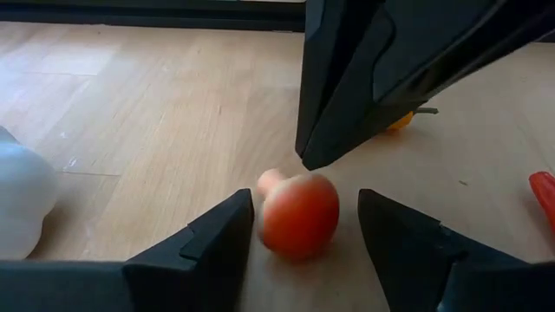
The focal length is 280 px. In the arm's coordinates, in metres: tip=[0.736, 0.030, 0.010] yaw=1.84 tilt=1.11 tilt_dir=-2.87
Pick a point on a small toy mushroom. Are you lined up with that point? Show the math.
Small toy mushroom: pixel (299, 217)
Going straight down, the gripper lands at: (305, 207)
Offset right in the image: about -0.005 m
Offset up in the image: about -0.017 m
Image right, in the arm's axes = (cos(yaw), sin(yaw)) = (cos(1.84), sin(1.84)) = (-0.266, 0.964)
Image up, in the arm's axes = (-sin(yaw), cos(yaw)) = (-0.964, -0.266)
Move = offset right * image right + offset up * image up = -0.005 * (-0.266, 0.964) + (-0.017) * (-0.964, -0.266) = (0.018, 0.000) m
Goal = tip + move = (0.736, 0.030) + (0.018, 0.000) = (0.754, 0.030) m
Length of the move = sqrt(0.018^2 + 0.000^2) = 0.018 m
Lined up (within 0.02 m)? 0.018 < 0.02, so yes
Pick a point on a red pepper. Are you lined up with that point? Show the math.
Red pepper: pixel (540, 177)
Going straight down, the gripper lands at: (305, 207)
Offset right in the image: about 0.090 m
Offset up in the image: about 0.007 m
Image right, in the arm's axes = (cos(yaw), sin(yaw)) = (cos(1.84), sin(1.84)) = (-0.266, 0.964)
Image up, in the arm's axes = (-sin(yaw), cos(yaw)) = (-0.964, -0.266)
Move = offset right * image right + offset up * image up = 0.090 * (-0.266, 0.964) + 0.007 * (-0.964, -0.266) = (-0.031, 0.085) m
Goal = tip + move = (0.736, 0.030) + (-0.031, 0.085) = (0.705, 0.115) m
Length of the move = sqrt((-0.031)^2 + 0.085^2) = 0.090 m
Lined up (within 0.02 m)? 0.090 >= 0.02, so no
